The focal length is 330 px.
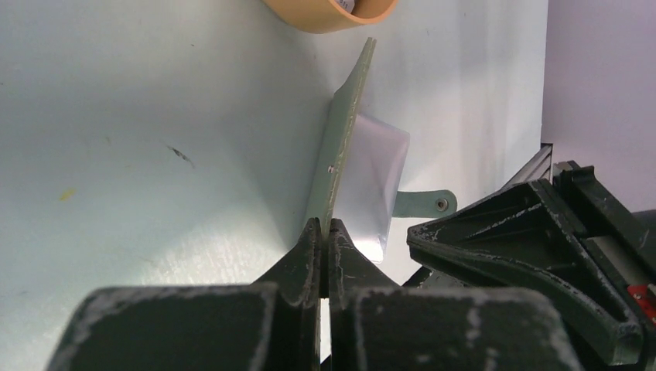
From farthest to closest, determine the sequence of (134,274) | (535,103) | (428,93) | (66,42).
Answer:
(535,103) > (428,93) > (134,274) > (66,42)

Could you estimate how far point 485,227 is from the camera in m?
0.191

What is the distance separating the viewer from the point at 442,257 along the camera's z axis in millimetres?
198

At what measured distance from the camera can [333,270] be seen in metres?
0.089

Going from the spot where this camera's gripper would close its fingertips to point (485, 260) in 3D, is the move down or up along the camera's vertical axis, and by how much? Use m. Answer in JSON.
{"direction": "down", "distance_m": 0.021}

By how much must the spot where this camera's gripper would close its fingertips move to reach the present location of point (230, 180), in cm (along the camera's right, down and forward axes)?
(-4.8, -2.1, 1.6)

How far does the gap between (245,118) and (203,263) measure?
74 millimetres

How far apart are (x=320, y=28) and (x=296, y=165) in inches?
2.92

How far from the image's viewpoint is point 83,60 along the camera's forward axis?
0.117m

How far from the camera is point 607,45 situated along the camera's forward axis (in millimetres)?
536

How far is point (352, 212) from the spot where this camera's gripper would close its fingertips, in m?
0.072

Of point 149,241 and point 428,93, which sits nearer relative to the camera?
point 149,241

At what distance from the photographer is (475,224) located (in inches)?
7.78

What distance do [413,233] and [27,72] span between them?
20.0cm

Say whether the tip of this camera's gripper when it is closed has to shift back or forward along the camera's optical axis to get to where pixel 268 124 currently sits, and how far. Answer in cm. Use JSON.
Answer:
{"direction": "forward", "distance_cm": 2.7}

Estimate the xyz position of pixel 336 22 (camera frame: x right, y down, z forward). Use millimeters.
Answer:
(3, -78, 156)

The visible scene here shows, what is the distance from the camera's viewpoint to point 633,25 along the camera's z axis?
510 millimetres

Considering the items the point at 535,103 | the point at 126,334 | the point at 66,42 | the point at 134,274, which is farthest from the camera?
the point at 535,103

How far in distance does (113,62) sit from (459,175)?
326mm

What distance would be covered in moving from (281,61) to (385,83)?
3.78 inches

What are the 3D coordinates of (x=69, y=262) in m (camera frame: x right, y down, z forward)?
(-0.097, 0.028, 0.122)

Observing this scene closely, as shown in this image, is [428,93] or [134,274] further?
[428,93]

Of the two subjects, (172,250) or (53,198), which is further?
(172,250)

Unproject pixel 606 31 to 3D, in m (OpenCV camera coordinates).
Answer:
(0.445, -0.251, 0.531)

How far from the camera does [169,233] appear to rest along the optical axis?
14.7cm

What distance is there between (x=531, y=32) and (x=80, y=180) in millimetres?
567

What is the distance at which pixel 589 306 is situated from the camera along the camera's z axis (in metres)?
0.128
